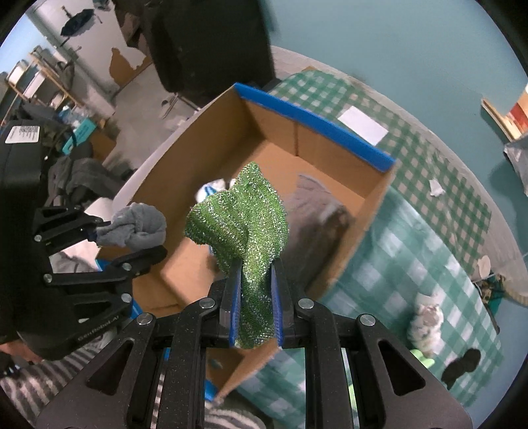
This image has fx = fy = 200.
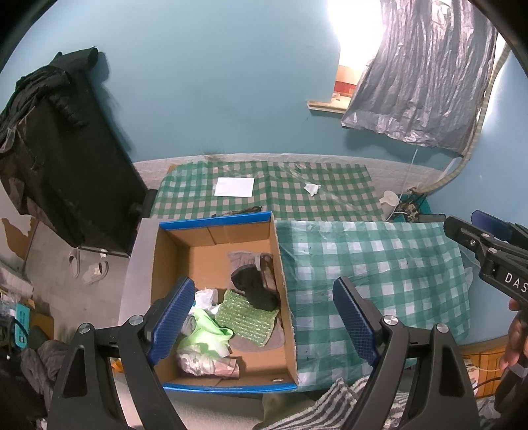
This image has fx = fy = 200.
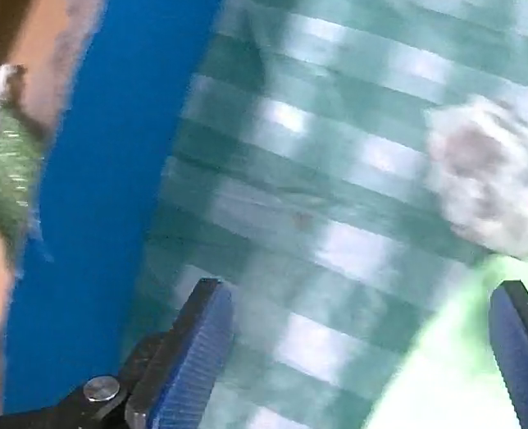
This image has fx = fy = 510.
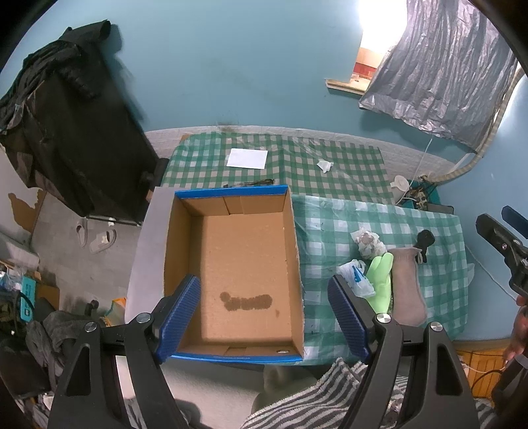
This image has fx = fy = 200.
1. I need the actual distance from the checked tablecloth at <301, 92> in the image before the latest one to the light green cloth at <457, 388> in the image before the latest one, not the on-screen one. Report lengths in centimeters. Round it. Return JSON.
{"answer_cm": 19}
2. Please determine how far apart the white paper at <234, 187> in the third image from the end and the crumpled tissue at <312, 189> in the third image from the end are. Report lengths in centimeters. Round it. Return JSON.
{"answer_cm": 38}
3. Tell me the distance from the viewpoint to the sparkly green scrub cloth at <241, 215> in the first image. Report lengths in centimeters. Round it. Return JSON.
{"answer_cm": 13}
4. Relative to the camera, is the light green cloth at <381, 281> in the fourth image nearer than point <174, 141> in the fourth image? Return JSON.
{"answer": true}
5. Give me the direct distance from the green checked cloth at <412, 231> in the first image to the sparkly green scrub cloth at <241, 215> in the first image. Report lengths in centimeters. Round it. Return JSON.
{"answer_cm": 27}
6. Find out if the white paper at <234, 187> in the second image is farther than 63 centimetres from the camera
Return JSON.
{"answer": true}
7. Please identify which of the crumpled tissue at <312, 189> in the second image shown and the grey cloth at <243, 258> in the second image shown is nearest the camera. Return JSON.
{"answer": "grey cloth"}
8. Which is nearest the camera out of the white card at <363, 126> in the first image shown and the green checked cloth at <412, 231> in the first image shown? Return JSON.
{"answer": "green checked cloth"}
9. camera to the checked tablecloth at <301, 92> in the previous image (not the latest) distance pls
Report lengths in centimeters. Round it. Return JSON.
{"answer_cm": 29}
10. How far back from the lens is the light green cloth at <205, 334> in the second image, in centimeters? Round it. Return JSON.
{"answer_cm": 34}
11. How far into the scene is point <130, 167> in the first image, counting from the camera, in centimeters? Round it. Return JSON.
{"answer_cm": 134}
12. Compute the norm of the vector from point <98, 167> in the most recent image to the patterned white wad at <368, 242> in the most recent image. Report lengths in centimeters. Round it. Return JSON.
{"answer_cm": 108}
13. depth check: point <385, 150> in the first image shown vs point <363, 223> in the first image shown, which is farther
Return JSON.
{"answer": "point <385, 150> in the first image shown"}
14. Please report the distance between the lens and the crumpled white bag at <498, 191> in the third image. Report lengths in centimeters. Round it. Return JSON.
{"answer_cm": 21}
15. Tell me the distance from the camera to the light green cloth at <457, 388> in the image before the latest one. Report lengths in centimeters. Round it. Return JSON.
{"answer_cm": 25}
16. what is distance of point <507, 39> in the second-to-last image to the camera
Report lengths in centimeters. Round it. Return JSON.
{"answer_cm": 26}
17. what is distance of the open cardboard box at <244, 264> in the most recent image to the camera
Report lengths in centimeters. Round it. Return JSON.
{"answer_cm": 42}
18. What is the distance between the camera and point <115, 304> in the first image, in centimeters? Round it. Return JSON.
{"answer_cm": 9}
